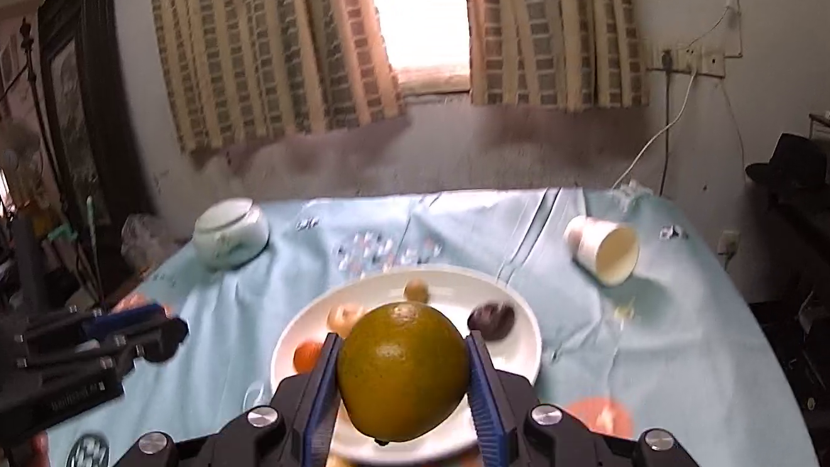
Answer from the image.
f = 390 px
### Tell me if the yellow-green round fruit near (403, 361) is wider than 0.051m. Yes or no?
no

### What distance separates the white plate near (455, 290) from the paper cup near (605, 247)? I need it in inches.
~7.1in

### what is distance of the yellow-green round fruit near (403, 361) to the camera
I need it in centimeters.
~9.6cm

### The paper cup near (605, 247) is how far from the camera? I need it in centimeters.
~39.6cm

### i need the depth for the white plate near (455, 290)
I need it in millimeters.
~433mm

